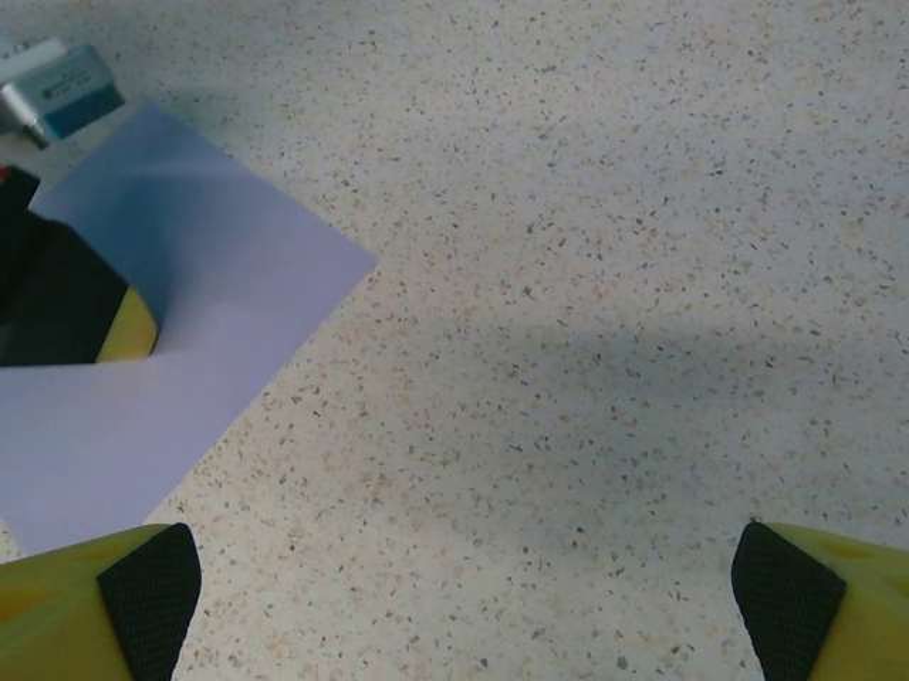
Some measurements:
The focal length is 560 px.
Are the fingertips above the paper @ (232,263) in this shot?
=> no
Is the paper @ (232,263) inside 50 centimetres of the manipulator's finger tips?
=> yes
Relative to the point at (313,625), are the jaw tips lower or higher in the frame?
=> higher
